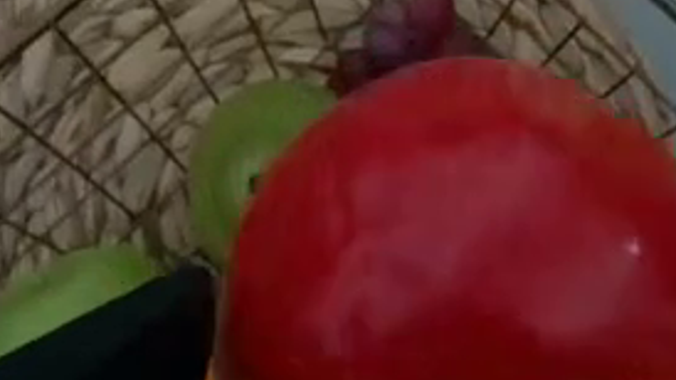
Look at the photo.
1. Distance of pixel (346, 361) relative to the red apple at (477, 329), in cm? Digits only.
1.5
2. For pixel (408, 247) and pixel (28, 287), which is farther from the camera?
pixel (28, 287)
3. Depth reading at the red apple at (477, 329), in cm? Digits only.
8.5
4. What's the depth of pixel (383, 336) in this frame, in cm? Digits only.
8.8
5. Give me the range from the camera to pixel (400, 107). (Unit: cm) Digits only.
9.9
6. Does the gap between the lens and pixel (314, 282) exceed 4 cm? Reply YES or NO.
YES
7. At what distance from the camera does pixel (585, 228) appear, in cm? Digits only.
8.6
